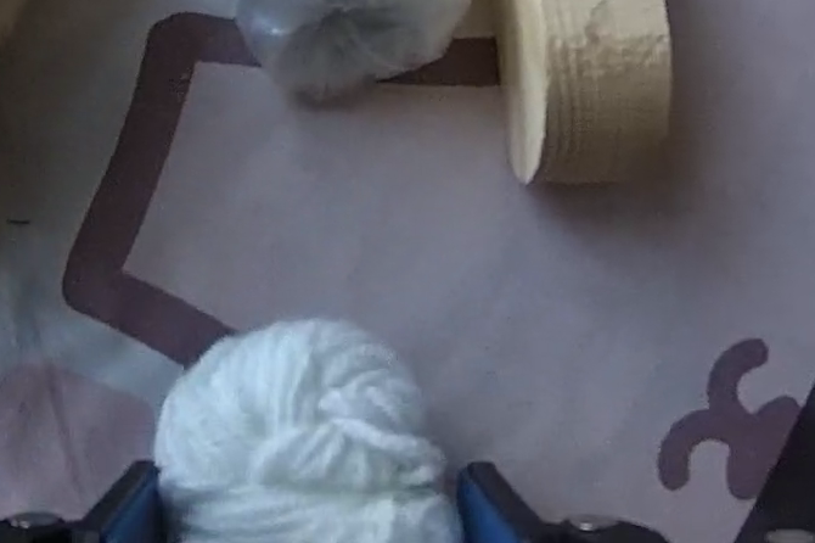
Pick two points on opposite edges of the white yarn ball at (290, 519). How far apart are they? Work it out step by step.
Real size ≈ 4.2 cm
Endpoints: (169, 530), (457, 505)
Apparent size = √((457 − 169)² + (530 − 505)²) = 289 px
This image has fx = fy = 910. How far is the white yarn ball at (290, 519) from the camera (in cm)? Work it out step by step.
Distance = focal length × real size ÷ apparent size = 910 × 4.2 ÷ 289 = 13.2 cm
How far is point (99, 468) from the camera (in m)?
0.180
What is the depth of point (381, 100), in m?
0.193
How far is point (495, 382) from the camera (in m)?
0.181
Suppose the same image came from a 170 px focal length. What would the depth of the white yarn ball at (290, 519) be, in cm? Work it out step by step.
Distance = focal length × real size ÷ apparent size = 170 × 4.2 ÷ 289 = 2.5 cm
